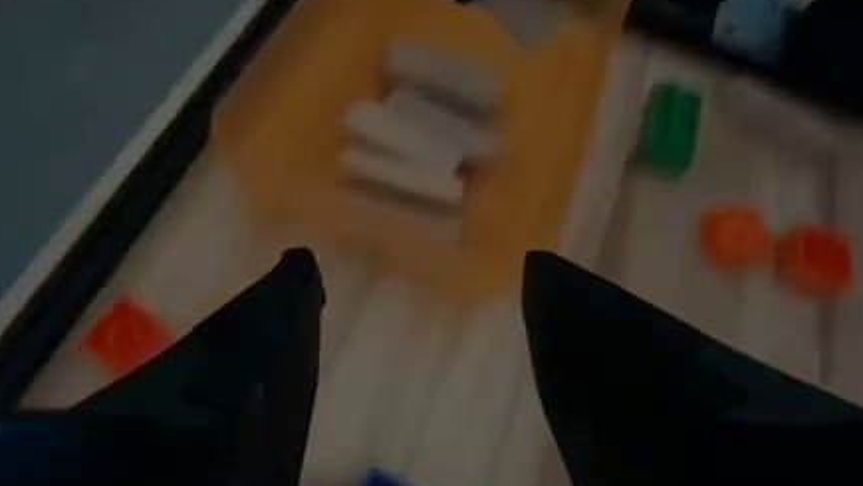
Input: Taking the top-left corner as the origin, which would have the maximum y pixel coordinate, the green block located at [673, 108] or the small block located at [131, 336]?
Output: the small block
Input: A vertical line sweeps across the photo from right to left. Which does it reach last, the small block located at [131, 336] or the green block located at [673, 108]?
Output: the small block
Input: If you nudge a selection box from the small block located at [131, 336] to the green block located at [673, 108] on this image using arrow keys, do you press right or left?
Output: right
